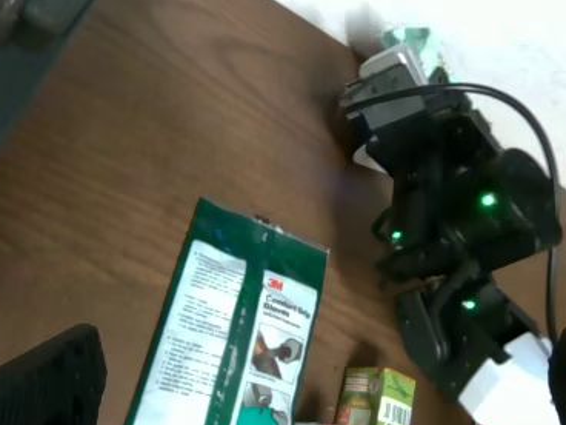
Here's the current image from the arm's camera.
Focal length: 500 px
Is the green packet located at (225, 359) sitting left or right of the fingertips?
left
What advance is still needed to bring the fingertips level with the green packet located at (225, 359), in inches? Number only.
8.7
